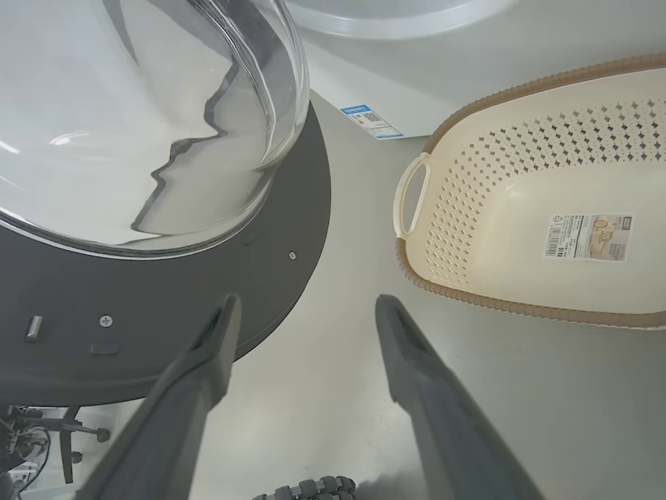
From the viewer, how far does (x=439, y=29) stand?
0.37 meters

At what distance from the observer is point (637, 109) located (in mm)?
346

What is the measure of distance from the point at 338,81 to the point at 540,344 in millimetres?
453

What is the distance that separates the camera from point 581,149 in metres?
0.41

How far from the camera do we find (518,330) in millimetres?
425

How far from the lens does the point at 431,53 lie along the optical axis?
0.41m

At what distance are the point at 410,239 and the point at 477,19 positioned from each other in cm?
23.2

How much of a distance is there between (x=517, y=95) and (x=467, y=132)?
67 millimetres

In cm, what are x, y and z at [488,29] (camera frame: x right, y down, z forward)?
(15.5, -22.0, 35.1)

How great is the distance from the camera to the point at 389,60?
1.468 ft

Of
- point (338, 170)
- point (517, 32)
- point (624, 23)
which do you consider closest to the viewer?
point (624, 23)

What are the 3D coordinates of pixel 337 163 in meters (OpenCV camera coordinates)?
(0.010, -0.194, 0.778)

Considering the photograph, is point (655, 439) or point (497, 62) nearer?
point (655, 439)

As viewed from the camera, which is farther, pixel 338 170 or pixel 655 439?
pixel 338 170

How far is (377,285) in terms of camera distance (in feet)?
1.95

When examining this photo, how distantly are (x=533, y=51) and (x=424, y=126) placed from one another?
23.0cm

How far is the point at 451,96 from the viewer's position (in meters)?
0.48

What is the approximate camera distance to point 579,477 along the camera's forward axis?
1.126 ft

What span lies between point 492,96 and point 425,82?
3.99 inches

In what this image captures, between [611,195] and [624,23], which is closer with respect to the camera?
[624,23]

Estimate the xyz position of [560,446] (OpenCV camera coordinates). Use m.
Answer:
(0.231, 0.201, 0.362)

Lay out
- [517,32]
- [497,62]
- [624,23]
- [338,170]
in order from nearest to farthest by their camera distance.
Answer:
[624,23] → [517,32] → [497,62] → [338,170]

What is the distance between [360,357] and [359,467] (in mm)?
154
